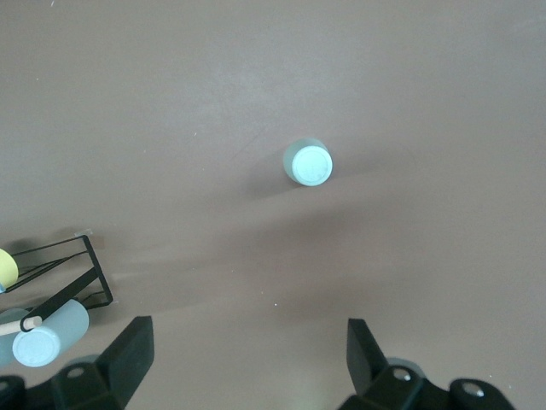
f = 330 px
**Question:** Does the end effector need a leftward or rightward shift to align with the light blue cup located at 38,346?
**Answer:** Left

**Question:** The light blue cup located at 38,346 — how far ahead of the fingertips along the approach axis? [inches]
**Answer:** 10 in

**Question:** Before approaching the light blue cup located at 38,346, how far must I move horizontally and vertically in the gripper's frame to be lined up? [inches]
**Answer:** Left: 12 in, down: 6 in

